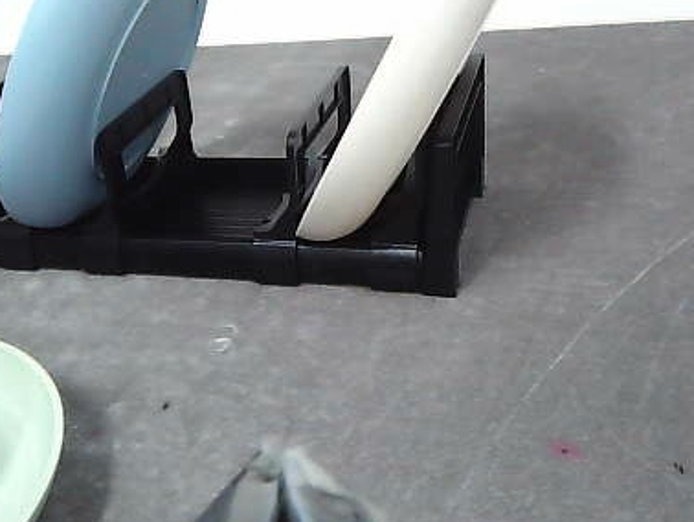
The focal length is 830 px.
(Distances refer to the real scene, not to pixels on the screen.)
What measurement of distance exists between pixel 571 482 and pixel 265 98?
0.450m

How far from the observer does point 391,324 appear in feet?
1.251

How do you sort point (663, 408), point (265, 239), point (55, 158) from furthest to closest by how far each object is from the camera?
1. point (265, 239)
2. point (55, 158)
3. point (663, 408)

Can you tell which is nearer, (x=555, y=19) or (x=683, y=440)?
(x=683, y=440)

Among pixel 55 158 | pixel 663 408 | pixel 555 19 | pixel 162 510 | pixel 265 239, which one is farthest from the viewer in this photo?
pixel 555 19

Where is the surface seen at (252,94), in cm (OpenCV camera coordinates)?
(-7.7, -13.5, 67.6)

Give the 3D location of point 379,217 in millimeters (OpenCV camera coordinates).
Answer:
(15, -21, 408)

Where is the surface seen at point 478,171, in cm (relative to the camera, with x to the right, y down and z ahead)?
(7.4, -5.0, 47.9)

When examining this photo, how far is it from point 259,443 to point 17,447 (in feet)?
0.320

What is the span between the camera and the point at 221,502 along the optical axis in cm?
10.5

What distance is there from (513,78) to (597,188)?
19.3cm

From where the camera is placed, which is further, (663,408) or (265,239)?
(265,239)

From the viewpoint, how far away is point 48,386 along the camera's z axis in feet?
1.048

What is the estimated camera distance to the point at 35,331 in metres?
0.400

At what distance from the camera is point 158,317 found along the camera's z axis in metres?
0.403

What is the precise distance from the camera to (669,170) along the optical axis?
487mm

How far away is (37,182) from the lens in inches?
15.46

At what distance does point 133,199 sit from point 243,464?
202 mm

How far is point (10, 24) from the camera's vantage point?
847mm

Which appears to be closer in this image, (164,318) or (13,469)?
(13,469)

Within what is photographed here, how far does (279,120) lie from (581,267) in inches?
11.37

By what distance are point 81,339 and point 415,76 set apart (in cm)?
20.2

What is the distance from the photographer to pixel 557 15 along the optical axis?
0.743 metres
